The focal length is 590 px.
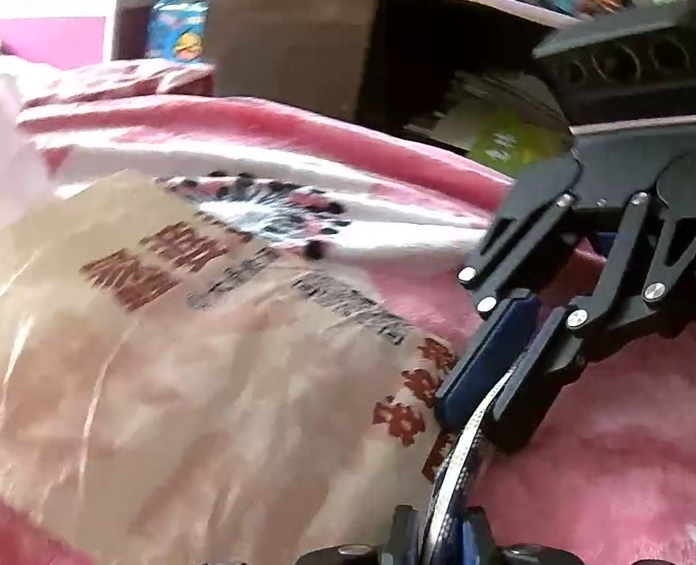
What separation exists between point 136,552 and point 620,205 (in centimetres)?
21.3

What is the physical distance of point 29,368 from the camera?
0.163 metres

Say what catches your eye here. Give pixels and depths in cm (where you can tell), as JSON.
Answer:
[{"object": "blue-and-white patterned strip", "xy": [454, 486]}, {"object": "cardboard box", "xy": [301, 45], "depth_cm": 102.2}, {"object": "beige plastic shopping bag", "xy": [127, 369], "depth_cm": 17.2}]

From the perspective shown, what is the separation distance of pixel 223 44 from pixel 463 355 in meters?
1.106

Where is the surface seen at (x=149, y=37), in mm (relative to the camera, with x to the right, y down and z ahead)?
(-588, -721, 1539)

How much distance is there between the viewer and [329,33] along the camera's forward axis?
980 millimetres

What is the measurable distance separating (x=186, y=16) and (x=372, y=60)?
0.732 m

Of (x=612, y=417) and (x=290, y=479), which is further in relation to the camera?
(x=612, y=417)

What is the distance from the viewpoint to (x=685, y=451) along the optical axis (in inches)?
7.51

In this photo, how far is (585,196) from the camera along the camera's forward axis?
24.1 centimetres

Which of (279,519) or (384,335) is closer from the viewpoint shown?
(279,519)

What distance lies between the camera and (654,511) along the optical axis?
0.533ft

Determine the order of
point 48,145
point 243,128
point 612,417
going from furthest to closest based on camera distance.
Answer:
point 243,128
point 48,145
point 612,417

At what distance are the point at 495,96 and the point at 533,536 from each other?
112.3cm

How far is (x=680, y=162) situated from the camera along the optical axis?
0.700 feet

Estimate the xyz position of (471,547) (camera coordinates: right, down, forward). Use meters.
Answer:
(0.025, 0.055, 0.112)

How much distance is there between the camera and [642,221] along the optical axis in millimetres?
204

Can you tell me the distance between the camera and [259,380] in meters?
0.186
